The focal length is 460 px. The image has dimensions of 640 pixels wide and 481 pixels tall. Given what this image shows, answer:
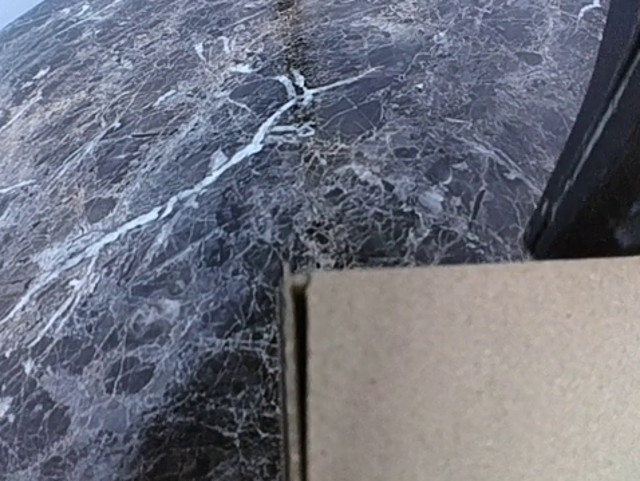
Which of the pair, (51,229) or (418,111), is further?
(418,111)

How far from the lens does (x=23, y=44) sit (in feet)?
1.046

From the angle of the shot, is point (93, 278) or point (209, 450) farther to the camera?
point (93, 278)

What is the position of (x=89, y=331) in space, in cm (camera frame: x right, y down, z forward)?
(-8.7, 3.5, 15.7)

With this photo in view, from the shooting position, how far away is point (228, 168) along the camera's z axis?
0.658 feet

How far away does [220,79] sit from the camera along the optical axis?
0.242m

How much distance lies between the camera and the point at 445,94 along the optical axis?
221mm

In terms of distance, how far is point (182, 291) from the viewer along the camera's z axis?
0.165 m

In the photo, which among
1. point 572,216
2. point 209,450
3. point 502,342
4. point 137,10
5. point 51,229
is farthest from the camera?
point 137,10

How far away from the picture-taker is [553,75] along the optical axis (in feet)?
0.747

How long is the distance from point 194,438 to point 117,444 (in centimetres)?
2.8

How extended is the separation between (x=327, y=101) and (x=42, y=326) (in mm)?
168

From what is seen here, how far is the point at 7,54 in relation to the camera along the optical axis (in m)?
0.315

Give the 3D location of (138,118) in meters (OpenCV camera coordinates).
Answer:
(-0.098, -0.066, 0.230)

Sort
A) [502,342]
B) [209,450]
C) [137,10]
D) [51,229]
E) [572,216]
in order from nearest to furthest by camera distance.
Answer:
[502,342], [572,216], [209,450], [51,229], [137,10]

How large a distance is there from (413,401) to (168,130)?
0.209m

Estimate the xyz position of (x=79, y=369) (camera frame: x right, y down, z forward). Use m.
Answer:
(-0.088, 0.047, 0.148)

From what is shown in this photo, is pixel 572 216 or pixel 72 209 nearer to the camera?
pixel 572 216

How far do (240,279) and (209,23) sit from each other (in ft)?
0.685

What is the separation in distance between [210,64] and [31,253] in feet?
0.484

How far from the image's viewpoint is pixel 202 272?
0.554 ft

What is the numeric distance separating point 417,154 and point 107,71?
0.680 feet

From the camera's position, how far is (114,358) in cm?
15.0
